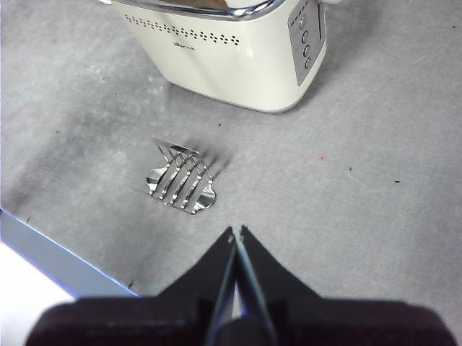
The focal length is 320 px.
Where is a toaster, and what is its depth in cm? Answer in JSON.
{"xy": [250, 54], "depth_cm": 35.1}
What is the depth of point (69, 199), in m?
0.50
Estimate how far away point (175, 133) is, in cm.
49.9
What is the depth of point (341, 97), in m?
0.45
